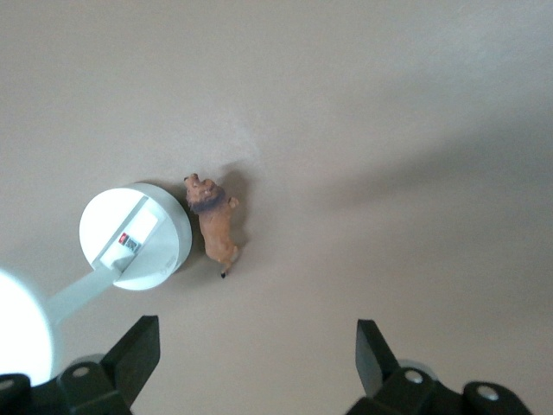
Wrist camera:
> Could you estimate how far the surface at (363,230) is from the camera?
About 363 mm
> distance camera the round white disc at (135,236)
About 369 mm
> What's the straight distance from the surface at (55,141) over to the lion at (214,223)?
About 226 mm
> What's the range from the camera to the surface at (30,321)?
About 193 mm
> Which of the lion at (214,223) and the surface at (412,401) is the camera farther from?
The lion at (214,223)
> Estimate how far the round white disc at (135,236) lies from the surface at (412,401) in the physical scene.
About 340 mm
